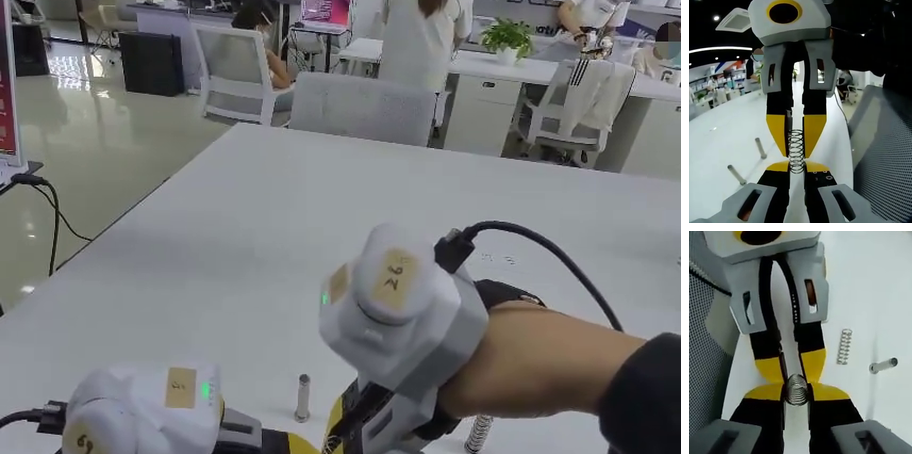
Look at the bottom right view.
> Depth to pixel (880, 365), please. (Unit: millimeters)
Roughly 207 millimeters from the viewpoint.
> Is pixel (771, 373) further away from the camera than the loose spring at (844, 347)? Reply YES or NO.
NO
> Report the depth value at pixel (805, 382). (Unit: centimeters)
Roughly 13.1 centimeters.
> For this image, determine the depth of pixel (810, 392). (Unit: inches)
Looks like 4.2 inches.
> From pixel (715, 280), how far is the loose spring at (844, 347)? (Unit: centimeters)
Best guess: 21.5 centimeters.
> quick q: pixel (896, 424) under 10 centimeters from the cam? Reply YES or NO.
NO
